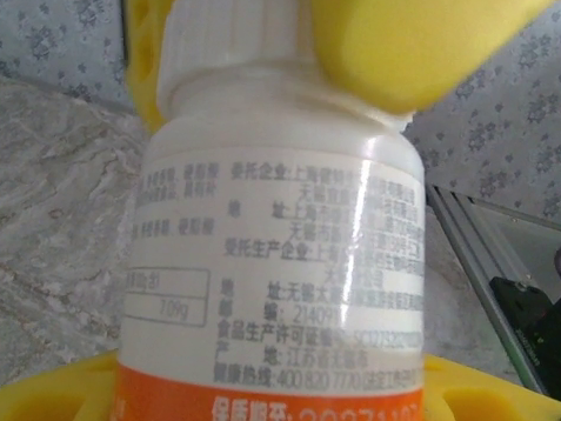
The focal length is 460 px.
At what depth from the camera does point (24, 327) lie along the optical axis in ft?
0.972

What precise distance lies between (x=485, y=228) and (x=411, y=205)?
664mm

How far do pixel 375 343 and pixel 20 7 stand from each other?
27.40 inches

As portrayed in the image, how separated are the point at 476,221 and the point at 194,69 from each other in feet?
2.258

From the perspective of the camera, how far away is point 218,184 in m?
0.054

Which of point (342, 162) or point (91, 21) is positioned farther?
point (91, 21)

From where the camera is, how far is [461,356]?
429 millimetres

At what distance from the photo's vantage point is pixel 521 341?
47.1cm

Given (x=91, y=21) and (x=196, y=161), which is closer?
(x=196, y=161)

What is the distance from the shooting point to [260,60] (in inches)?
2.22

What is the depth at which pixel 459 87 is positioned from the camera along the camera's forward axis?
651 millimetres

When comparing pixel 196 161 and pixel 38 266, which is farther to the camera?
pixel 38 266

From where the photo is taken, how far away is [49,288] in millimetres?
329

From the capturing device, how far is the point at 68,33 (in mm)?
598

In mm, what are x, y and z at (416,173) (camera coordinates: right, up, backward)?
(19, 5, -65)

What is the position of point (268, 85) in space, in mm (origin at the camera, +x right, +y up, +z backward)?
(-1, 16, -57)

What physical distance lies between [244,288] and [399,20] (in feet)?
0.110

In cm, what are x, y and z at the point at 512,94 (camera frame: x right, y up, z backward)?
(32.3, 16.2, -65.7)

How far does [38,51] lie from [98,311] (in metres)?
0.456

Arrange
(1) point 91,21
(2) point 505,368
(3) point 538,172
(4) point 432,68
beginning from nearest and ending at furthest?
1. (4) point 432,68
2. (2) point 505,368
3. (1) point 91,21
4. (3) point 538,172

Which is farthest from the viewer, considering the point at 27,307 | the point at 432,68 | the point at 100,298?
the point at 100,298

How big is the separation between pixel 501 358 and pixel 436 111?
35.9 centimetres

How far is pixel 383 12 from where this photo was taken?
49 mm
